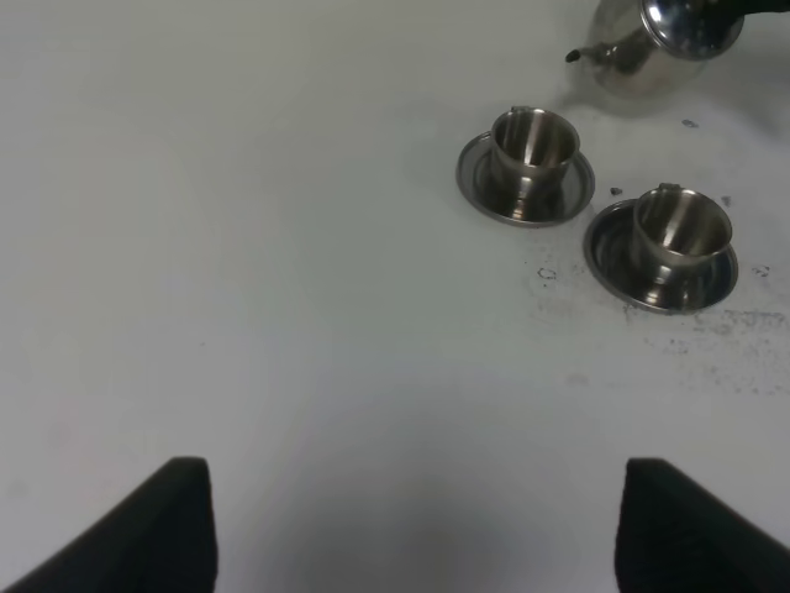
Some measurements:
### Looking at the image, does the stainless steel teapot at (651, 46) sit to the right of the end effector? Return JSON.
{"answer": true}

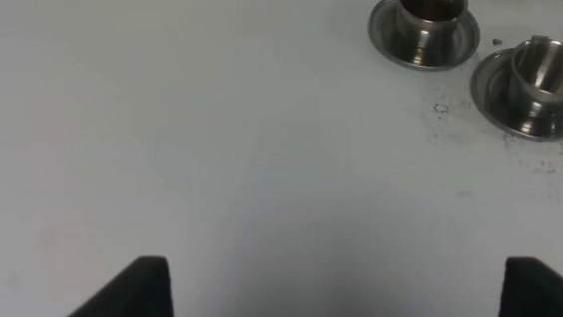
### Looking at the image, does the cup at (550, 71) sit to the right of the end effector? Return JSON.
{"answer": true}

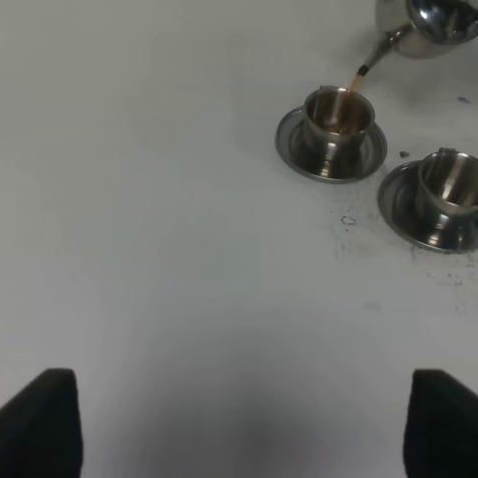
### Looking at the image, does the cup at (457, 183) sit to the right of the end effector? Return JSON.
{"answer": true}

